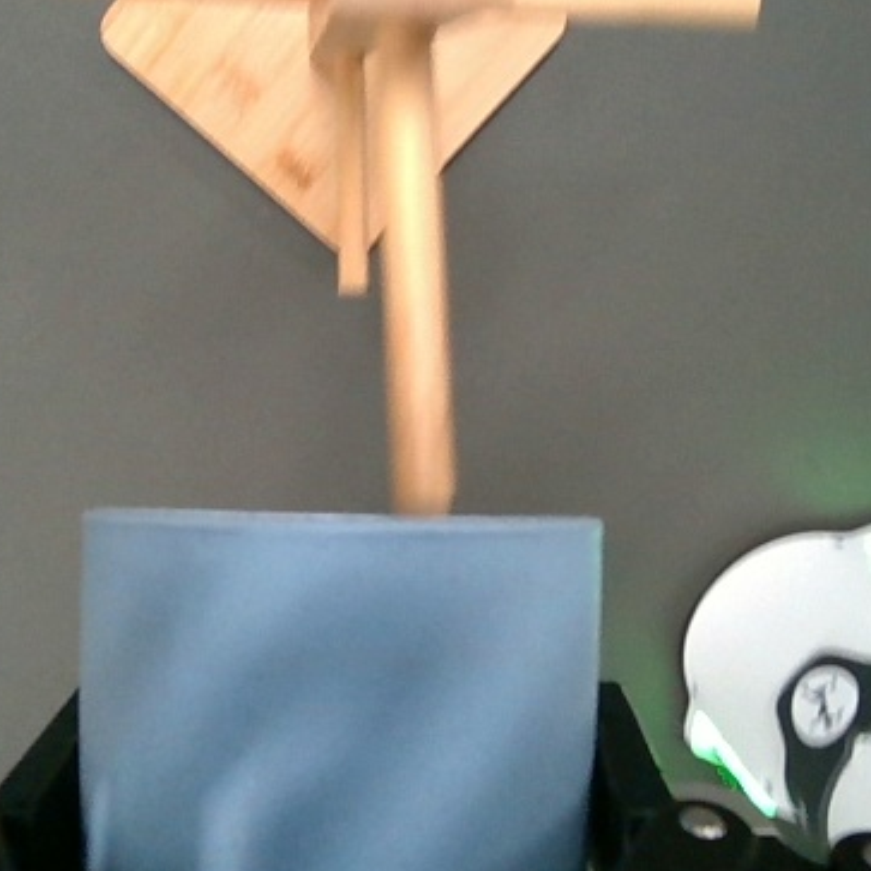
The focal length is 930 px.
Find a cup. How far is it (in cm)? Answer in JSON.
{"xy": [339, 637], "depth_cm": 9.8}
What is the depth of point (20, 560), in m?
0.506
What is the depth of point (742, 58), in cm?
45.8
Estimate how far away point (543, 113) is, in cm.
45.7
